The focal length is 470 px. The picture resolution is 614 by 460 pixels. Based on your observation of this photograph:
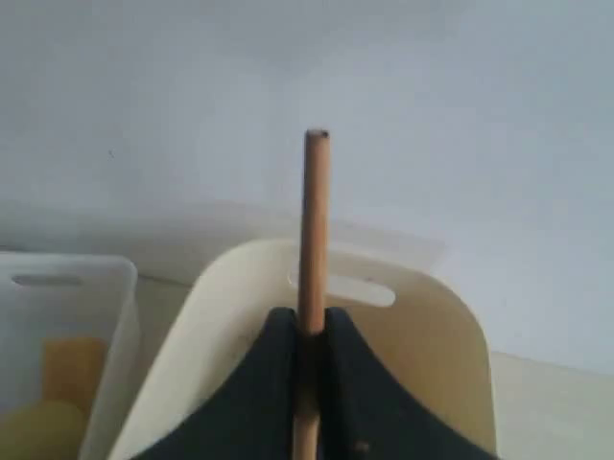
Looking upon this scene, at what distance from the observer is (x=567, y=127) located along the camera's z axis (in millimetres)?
247

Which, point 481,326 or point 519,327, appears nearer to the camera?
point 481,326

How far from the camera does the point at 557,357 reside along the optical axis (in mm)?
415

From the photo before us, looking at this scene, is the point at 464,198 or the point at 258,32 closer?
the point at 258,32

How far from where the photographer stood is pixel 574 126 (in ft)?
0.806

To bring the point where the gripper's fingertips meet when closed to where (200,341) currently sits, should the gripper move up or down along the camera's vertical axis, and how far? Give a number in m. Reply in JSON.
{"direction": "down", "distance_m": 0.049}

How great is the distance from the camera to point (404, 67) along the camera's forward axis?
24.0 cm

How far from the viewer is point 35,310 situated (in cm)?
39.7

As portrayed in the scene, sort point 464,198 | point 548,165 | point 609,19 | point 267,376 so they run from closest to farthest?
1. point 267,376
2. point 609,19
3. point 548,165
4. point 464,198

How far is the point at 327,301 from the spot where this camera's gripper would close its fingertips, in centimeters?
24.0

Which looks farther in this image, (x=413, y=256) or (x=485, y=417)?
(x=413, y=256)

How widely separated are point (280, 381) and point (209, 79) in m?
0.219

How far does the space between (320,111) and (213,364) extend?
205 mm

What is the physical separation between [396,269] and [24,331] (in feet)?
1.026

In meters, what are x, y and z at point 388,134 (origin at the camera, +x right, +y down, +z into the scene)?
(0.048, -0.044, 0.272)

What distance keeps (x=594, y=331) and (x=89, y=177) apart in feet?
1.333

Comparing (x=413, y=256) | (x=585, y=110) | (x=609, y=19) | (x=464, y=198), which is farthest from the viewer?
(x=413, y=256)

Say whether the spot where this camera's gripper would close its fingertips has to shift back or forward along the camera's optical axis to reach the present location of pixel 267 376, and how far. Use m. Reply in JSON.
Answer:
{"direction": "back", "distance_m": 0.037}

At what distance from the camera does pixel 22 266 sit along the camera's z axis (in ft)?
1.172

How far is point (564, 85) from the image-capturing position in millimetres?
231

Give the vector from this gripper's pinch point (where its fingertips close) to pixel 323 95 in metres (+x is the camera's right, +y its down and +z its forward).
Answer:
(0.009, -0.098, 0.141)

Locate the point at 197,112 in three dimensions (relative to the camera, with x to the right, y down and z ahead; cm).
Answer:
(-6.6, -6.0, 28.8)

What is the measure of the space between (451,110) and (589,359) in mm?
290

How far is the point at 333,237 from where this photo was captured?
35.0 cm

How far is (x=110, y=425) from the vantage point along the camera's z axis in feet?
1.036

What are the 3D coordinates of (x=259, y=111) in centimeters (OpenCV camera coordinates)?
(-2.7, -5.9, 27.8)

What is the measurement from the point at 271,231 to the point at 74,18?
186 millimetres
